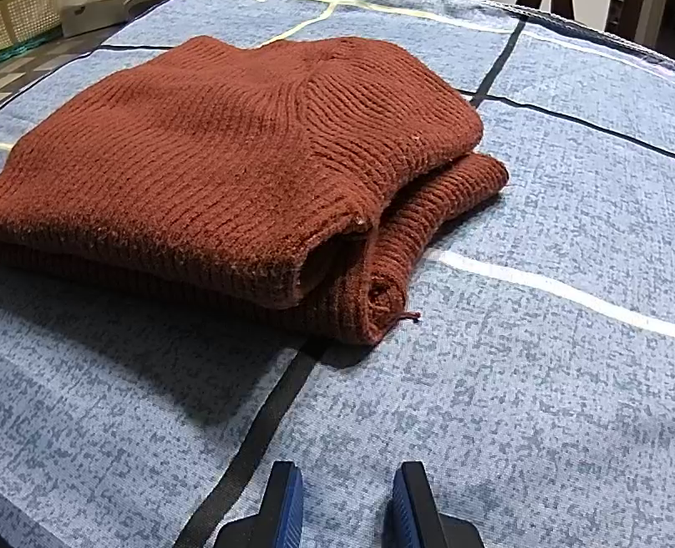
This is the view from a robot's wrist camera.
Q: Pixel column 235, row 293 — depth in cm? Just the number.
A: 13.0
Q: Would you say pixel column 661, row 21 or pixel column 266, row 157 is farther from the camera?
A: pixel column 661, row 21
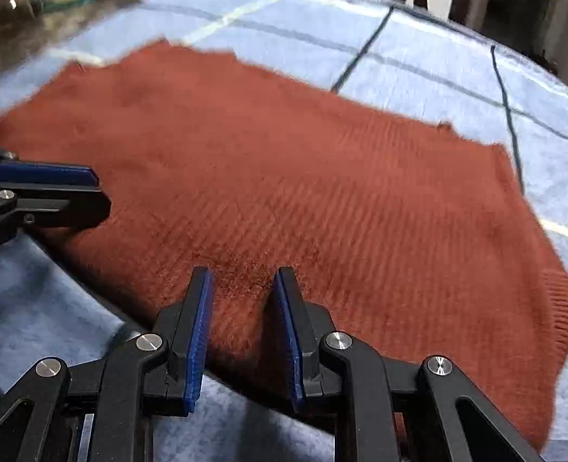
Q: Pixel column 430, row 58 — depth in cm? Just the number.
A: 31.3
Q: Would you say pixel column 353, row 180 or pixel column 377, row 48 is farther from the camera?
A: pixel column 377, row 48
